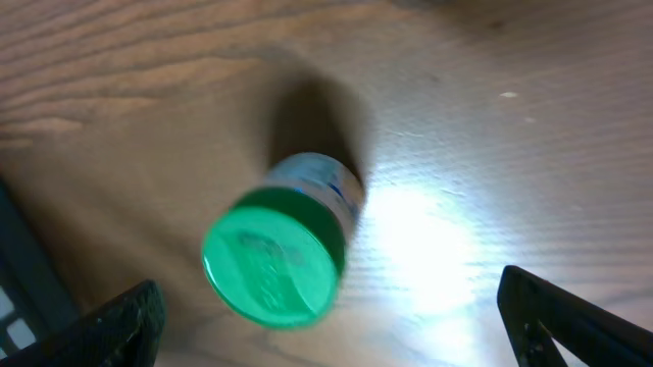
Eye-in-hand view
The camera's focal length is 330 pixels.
How far is point <146, 158> located from point <74, 18> in m?
0.102 metres
Quick one: depth of point <74, 18> in m?
About 0.221 metres from the camera.
Tell me how far into the scene point <194, 152> sits, measured from the camera. (Unit: m)
Looks like 0.236 metres.
